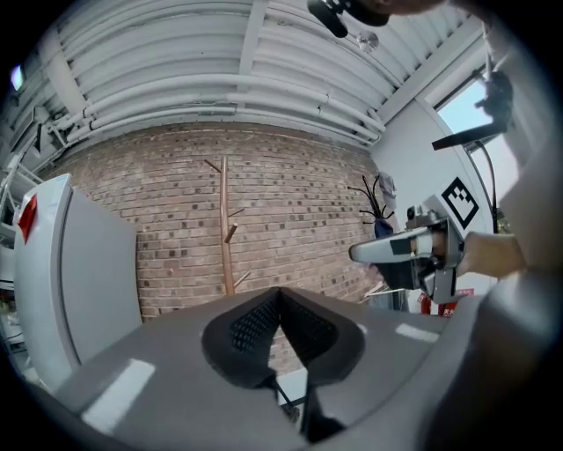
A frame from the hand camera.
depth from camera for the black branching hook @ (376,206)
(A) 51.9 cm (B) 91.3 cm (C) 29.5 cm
B
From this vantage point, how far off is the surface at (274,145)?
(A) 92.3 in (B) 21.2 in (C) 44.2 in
C
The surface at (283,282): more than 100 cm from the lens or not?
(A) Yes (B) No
B
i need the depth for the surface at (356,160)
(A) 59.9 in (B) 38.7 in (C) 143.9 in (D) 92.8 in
A
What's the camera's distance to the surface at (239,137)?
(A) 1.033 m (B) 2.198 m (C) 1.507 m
A
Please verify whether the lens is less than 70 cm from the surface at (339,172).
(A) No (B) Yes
A
